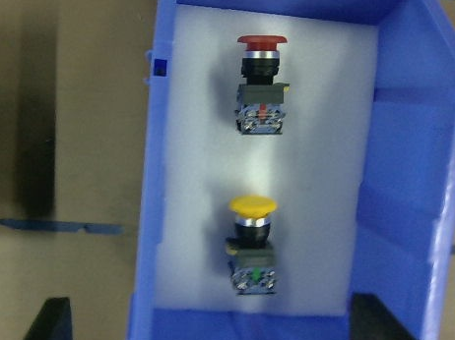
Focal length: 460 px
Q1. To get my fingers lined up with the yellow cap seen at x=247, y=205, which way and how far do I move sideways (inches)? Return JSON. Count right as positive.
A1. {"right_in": 1.8}

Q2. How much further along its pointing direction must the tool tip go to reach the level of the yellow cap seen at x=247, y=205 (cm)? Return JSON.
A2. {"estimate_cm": 20.7}

